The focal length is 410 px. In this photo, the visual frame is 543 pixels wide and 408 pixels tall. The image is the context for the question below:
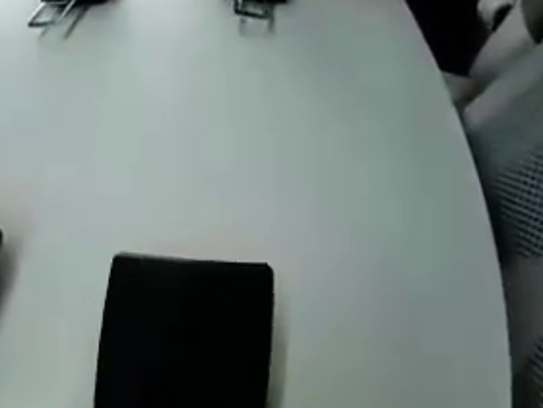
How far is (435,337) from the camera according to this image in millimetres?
151

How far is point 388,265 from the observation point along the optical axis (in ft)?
0.535

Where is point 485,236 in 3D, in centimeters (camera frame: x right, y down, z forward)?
(10.7, 1.3, 18.2)

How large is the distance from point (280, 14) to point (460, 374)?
0.217 metres

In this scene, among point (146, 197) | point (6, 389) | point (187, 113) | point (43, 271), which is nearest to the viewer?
point (6, 389)

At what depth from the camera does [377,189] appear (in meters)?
0.181

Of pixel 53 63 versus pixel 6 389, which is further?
pixel 53 63

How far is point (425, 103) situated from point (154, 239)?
0.167m

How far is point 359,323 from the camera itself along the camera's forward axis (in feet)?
0.486

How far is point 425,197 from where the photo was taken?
18.5 cm

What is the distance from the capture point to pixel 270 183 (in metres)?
0.172

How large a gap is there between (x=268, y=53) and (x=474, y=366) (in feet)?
0.600

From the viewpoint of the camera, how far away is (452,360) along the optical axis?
0.484 ft

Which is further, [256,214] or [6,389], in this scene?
[256,214]

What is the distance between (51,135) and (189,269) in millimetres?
105

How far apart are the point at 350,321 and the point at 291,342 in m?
0.024

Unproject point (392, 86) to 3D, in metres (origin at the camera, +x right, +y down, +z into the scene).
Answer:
(0.072, -0.066, 0.222)

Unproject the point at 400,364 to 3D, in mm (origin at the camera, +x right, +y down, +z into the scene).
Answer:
(52, 58, 143)

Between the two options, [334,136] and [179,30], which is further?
[179,30]

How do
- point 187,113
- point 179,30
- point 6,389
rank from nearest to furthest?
1. point 6,389
2. point 187,113
3. point 179,30

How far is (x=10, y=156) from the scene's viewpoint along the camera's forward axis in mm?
155

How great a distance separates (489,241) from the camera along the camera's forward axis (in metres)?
0.181

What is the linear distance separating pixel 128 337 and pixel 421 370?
111 millimetres
